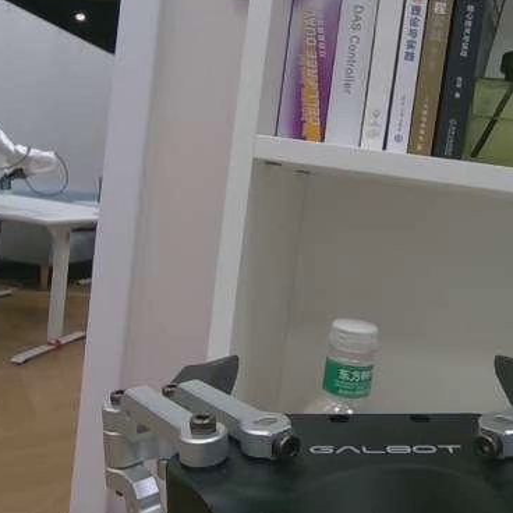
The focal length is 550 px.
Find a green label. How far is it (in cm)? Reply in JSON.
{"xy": [345, 379], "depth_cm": 44.0}
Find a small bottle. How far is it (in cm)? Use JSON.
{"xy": [351, 338], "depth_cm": 44.0}
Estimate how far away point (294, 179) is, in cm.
58.1
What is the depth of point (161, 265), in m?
0.696
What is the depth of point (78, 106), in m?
4.811
